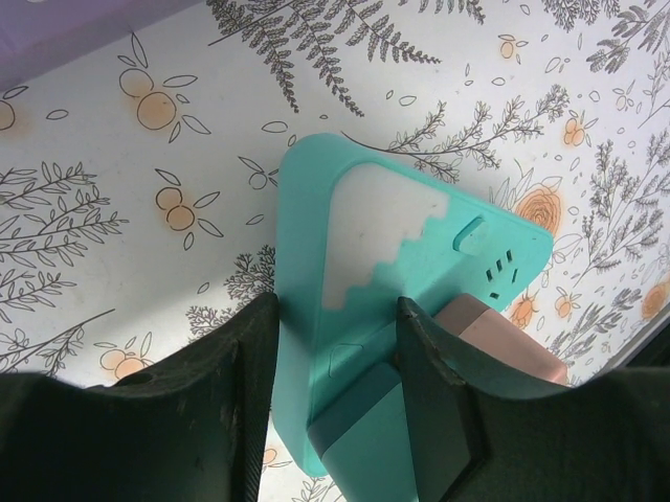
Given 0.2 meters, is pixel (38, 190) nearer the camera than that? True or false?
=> True
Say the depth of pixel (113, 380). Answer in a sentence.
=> In camera coordinates, pixel (113, 380) has a depth of 0.154 meters.
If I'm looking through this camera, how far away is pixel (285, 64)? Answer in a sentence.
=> Seen from the camera, pixel (285, 64) lies at a depth of 0.149 meters.
